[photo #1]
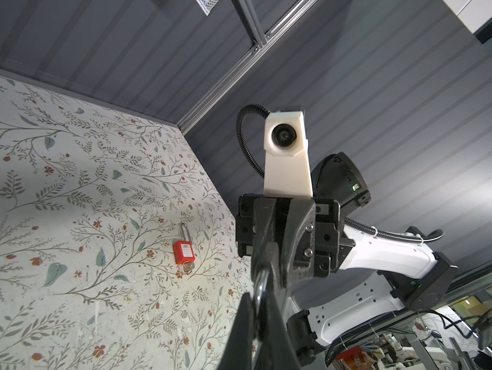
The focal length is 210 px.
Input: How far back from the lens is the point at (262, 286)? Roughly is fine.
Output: roughly 10 cm
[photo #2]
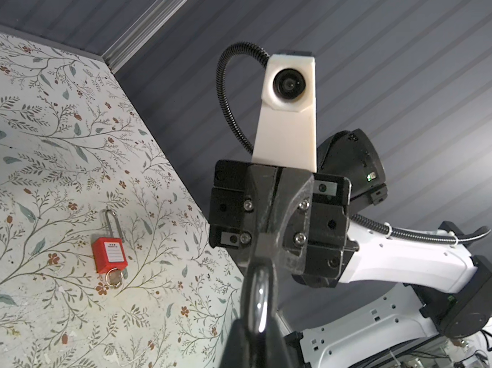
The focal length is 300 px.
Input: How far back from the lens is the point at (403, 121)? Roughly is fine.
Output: roughly 70 cm
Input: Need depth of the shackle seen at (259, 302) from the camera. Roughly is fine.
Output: roughly 9 cm
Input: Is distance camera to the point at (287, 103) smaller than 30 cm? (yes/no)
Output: yes
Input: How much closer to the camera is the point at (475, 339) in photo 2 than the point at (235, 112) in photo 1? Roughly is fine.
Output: 25 cm
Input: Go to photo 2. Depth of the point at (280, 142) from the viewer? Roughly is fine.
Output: roughly 21 cm
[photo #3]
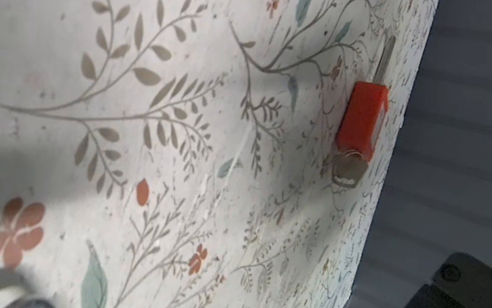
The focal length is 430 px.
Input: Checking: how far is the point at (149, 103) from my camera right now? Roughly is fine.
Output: roughly 12 cm
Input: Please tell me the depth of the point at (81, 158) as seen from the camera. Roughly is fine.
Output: roughly 10 cm
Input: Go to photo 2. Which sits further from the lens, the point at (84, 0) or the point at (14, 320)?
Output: the point at (84, 0)
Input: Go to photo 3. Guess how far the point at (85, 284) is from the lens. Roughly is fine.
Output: roughly 12 cm
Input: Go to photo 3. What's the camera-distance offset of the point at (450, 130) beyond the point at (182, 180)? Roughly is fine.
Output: roughly 57 cm
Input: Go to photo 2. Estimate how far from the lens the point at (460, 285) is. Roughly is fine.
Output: roughly 38 cm
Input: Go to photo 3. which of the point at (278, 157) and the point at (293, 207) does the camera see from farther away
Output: the point at (293, 207)
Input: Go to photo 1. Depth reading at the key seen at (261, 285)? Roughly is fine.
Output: roughly 10 cm
